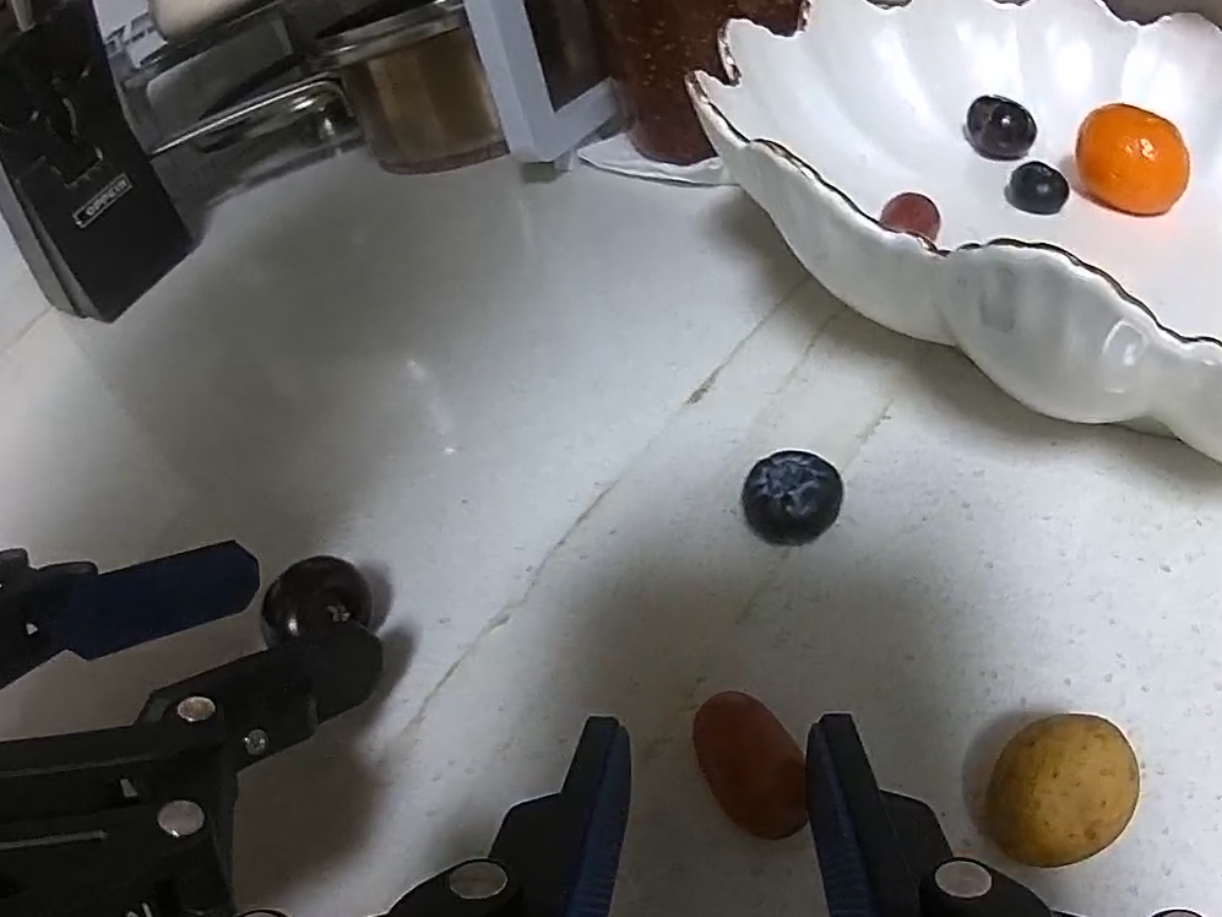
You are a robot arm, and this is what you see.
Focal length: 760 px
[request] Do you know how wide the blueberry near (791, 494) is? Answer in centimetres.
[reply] 2.2 centimetres
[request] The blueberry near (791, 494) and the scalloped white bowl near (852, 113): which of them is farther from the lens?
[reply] The scalloped white bowl
